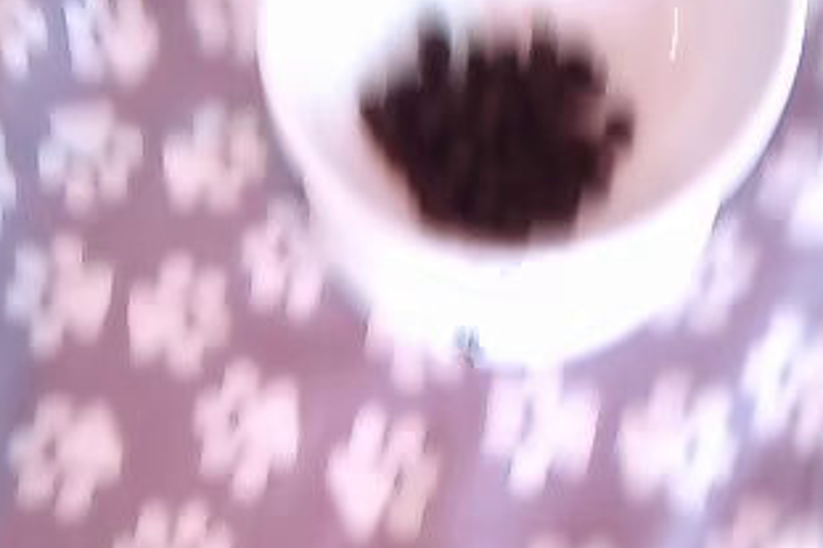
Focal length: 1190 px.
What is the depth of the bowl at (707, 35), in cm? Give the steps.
Actual span ≈ 12.5 cm
Opposite edges: (263, 82), (792, 82)
Apparent span = 792 - 263 = 529 px
Depth = focal length × actual span / apparent span = 1190 × 12.5 / 529 = 28.1 cm
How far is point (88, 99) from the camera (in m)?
0.377
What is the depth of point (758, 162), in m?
0.347
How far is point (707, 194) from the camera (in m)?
0.282
